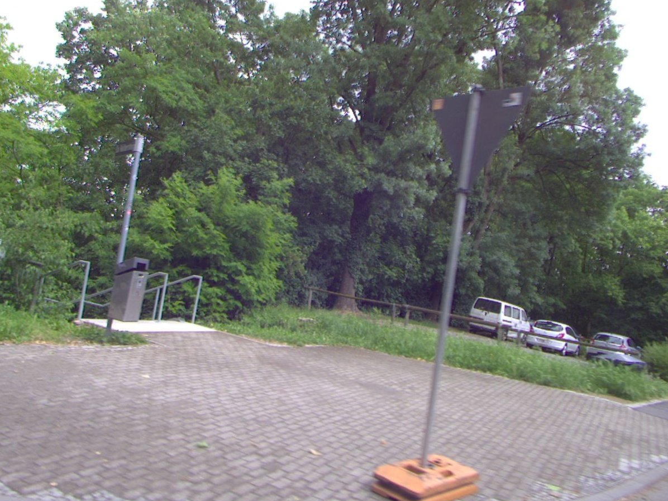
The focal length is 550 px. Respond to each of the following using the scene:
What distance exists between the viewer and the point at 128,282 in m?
7.31

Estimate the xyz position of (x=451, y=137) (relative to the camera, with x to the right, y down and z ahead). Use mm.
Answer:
(899, -839, 4354)

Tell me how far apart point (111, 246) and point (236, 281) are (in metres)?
4.29

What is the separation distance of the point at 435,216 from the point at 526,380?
20.7 meters

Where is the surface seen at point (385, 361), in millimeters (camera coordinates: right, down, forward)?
(999, 2098, 10849)

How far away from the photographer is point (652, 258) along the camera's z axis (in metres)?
63.6

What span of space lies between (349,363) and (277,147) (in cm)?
1226

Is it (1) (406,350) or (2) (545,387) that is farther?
(1) (406,350)

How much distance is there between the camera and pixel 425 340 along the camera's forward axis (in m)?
13.0

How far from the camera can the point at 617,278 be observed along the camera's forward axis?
57.5 meters

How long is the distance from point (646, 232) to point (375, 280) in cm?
4257

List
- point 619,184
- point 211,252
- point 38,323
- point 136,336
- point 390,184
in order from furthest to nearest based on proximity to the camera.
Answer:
point 619,184
point 390,184
point 211,252
point 38,323
point 136,336

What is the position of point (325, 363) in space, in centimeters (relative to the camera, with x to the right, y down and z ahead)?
(-16, 183, 919)

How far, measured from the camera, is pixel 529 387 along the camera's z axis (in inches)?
400

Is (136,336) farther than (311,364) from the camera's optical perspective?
No

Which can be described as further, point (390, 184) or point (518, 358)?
point (390, 184)

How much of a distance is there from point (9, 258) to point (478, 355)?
954cm

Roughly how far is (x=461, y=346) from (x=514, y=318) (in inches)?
669

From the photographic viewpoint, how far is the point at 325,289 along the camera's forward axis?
75.5ft

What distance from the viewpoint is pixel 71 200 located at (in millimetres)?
19673

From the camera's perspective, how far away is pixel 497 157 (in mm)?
4174

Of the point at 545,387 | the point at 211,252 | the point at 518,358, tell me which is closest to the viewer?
the point at 545,387

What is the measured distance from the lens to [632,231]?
57.6 m
